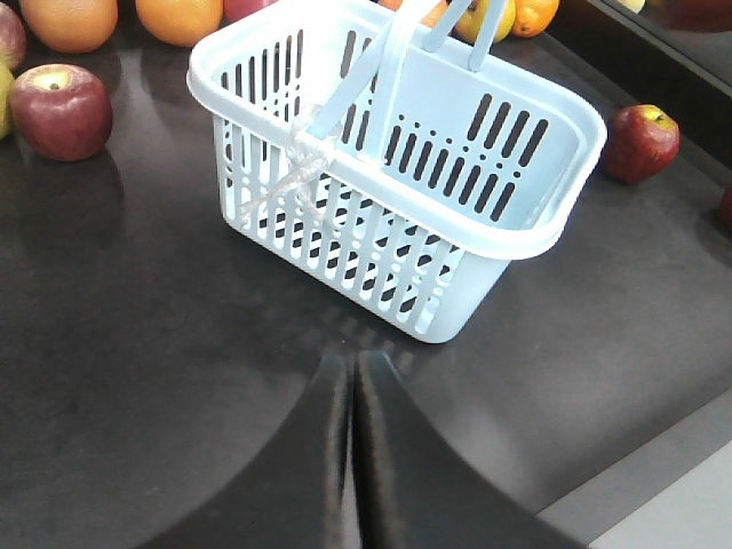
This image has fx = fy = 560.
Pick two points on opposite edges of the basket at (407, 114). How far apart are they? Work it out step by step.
Real span: about 24.3 cm
Edges: (264, 246), (490, 38)
Span in the image = sqrt((490 - 264)^2 + (246 - 38)^2) = 307 px
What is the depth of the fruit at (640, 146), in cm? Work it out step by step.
Real span: about 8.3 cm
Edges: (633, 183), (650, 105)
Span in the image = sqrt((650 - 633)^2 + (183 - 105)^2) = 80 px
Depth = focal length * real span / span in the image = 560 * 8.3 / 80 = 58.1 cm
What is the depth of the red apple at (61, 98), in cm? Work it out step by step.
Real span: about 8.3 cm
Edges: (61, 64), (61, 160)
Span in the image = 160 - 64 = 96 px
Depth = focal length * real span / span in the image = 560 * 8.3 / 96 = 48.4 cm
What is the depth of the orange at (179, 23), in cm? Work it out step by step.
Real span: about 8.4 cm
Edges: (142, 23), (220, 23)
Span in the image = 220 - 142 = 78 px
Depth = focal length * real span / span in the image = 560 * 8.4 / 78 = 60.3 cm
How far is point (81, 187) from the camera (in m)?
0.50
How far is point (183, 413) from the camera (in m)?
0.38
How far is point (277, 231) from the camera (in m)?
0.48
